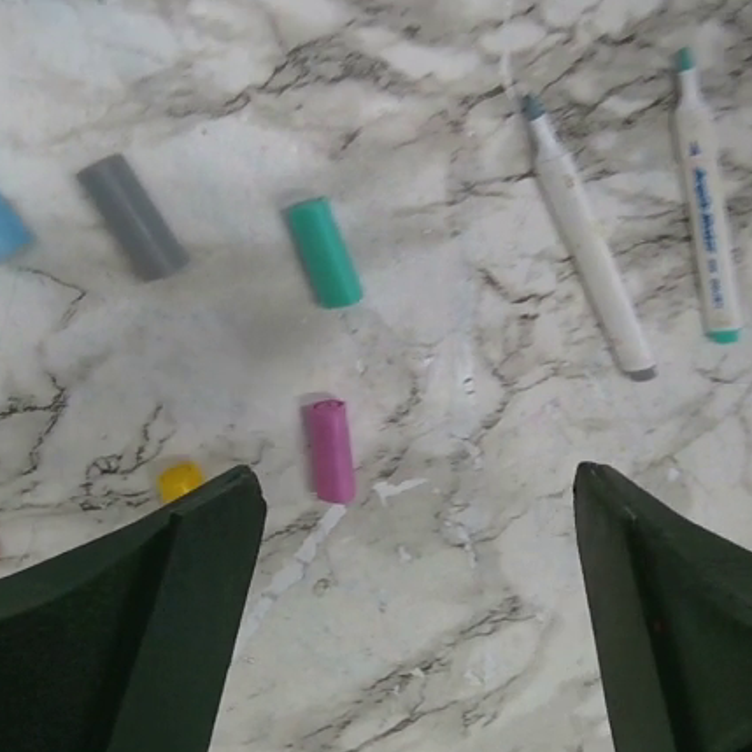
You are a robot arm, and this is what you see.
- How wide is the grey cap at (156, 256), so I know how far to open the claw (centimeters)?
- Just about 1.3 centimeters.
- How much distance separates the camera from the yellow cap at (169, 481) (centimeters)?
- It's roughly 19.4 centimeters from the lens.
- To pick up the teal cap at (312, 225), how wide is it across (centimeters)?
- Around 1.3 centimeters, I'd say.
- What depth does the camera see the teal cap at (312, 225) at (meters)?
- 0.191 meters or so.
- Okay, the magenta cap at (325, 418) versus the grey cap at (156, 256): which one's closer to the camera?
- The grey cap sits closer.
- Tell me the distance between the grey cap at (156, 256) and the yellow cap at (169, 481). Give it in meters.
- They're about 0.063 meters apart.
